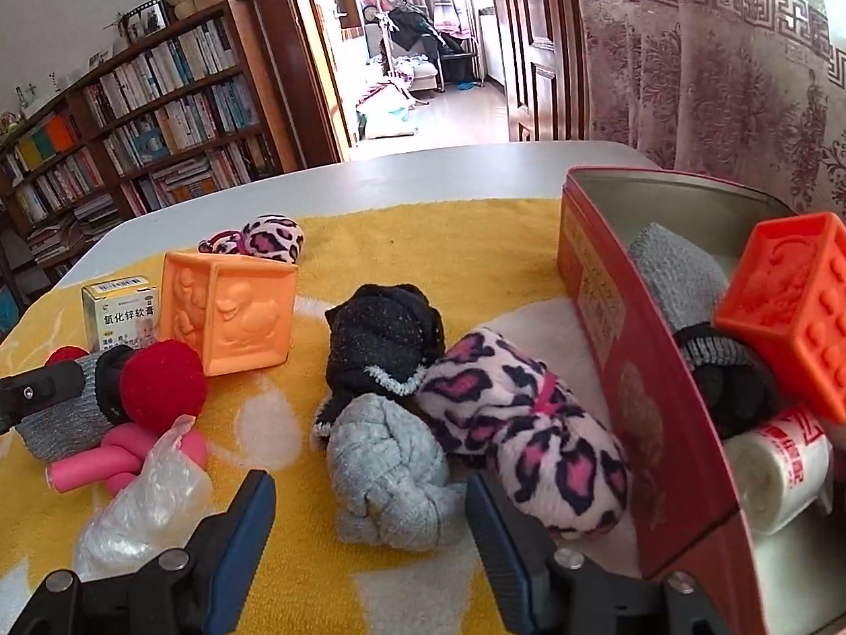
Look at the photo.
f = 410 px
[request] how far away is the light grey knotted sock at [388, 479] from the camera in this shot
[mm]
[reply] About 119 millimeters.
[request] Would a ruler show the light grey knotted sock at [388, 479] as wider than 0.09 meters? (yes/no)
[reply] No
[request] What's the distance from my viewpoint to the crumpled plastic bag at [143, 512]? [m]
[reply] Roughly 0.119 meters from the viewpoint.
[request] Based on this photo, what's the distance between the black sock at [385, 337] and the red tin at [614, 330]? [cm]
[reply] approx 9.3 centimeters
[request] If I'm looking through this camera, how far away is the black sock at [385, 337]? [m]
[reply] Estimated at 0.157 meters.
